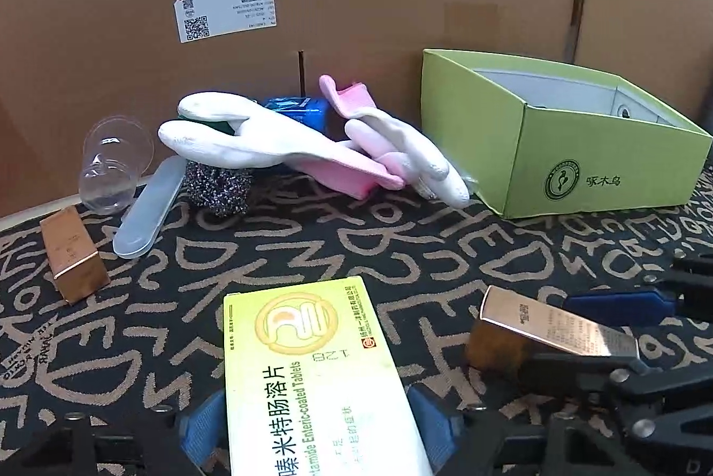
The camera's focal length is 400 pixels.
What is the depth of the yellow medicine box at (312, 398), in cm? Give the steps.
Real span ~ 6.3 cm
Edges: (226, 404), (405, 393)
Span in the image = sqrt((405 - 226)**2 + (404 - 393)**2) = 179 px
Distance = focal length * real span / span in the image = 400 * 6.3 / 179 = 14.1 cm
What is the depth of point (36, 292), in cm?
21.6
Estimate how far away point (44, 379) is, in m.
0.168
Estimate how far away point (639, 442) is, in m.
0.080
